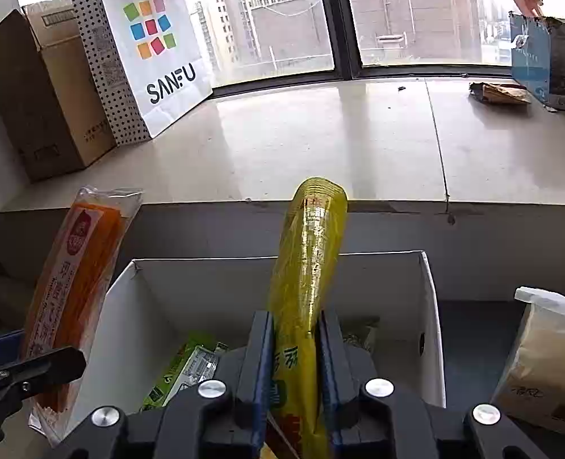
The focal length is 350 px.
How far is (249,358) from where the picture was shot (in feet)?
0.296

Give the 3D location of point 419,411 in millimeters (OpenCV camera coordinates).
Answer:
(30, 40, 64)

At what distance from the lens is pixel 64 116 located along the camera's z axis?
1.911 feet

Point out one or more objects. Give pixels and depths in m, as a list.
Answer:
- cardboard box [42, 95]: 0.556 m
- SANFU paper bag [145, 50]: 0.655 m
- wide windowsill [355, 146]: 0.431 m
- yellow snack bag [306, 271]: 0.114 m

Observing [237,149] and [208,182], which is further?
[237,149]

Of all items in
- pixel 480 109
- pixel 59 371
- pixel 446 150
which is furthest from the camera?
pixel 480 109

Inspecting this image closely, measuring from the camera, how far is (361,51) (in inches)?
29.46

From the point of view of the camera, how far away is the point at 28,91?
0.554 m

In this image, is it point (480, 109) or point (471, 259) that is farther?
point (480, 109)

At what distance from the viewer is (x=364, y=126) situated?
484 mm

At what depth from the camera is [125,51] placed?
60.0cm

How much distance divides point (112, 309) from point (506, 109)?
2.011ft

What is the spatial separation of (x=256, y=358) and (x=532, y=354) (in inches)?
9.01

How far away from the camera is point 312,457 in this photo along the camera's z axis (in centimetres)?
7.9

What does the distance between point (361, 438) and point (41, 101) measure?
31.06 inches

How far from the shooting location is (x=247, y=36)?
2.668ft

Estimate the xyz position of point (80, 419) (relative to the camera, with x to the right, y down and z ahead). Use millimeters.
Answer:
(-181, 168, 240)

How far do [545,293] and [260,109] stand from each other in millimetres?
607
